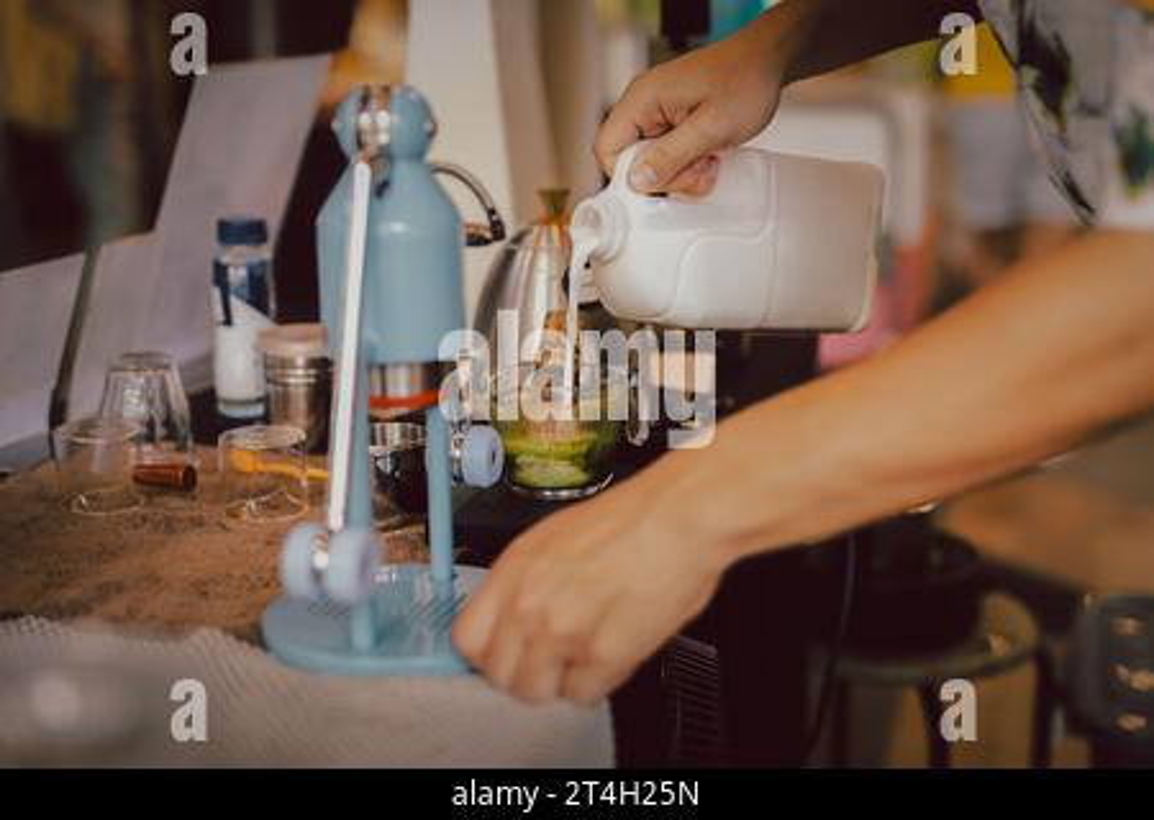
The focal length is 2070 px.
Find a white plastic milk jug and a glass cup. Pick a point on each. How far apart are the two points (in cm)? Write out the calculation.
White plastic milk jug: pixel (739, 244), depth ~ 165.4 cm
Glass cup: pixel (150, 406), depth ~ 183.9 cm
Offset across the image ~ 52.5 cm
Depth offset = 183.9 - 165.4 = 18.5 cm
Total distance = sqrt(offset across the image**2 + depth offset**2) = sqrt(52.5**2 + 18.5**2) = 55.7 cm
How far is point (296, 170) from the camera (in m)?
2.206
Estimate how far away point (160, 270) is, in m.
2.014
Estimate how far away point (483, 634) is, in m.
1.358
